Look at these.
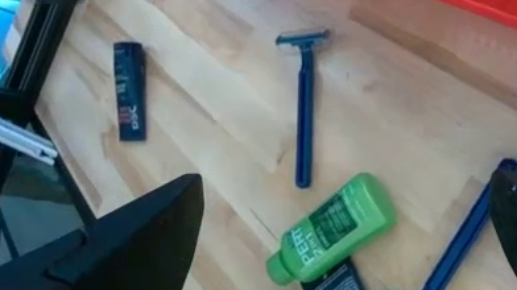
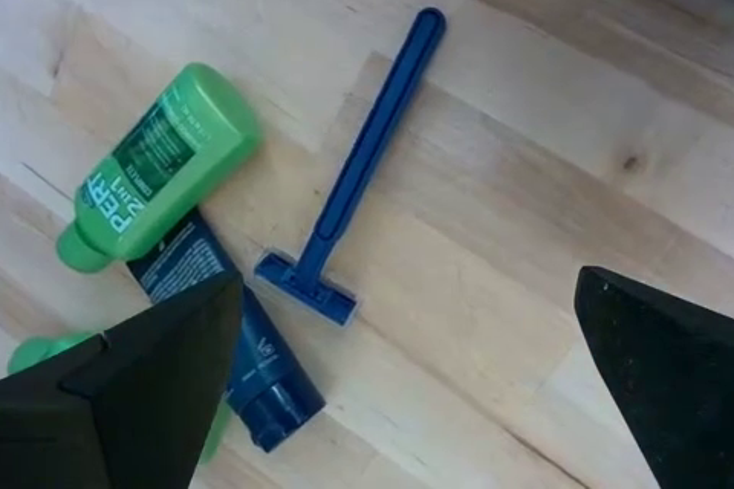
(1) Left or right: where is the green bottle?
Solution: left
